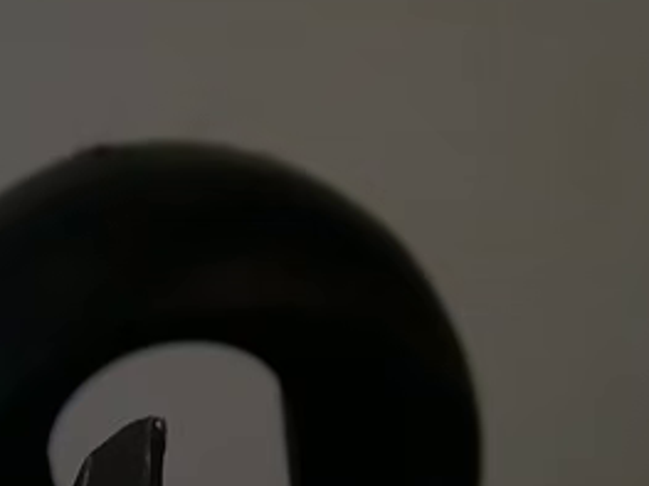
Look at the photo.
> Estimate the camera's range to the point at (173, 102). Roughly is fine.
Maybe 12 in.
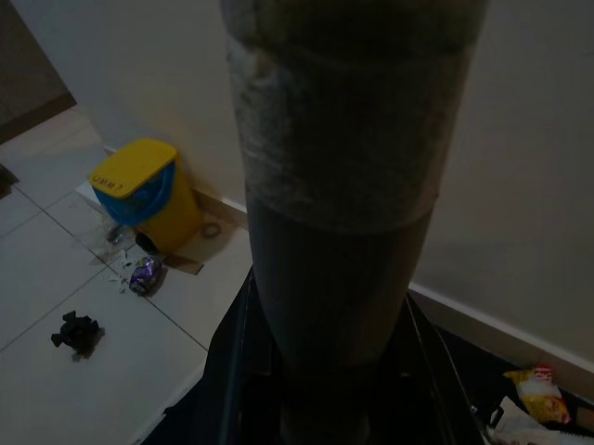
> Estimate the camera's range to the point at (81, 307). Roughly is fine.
Maybe 40 in.
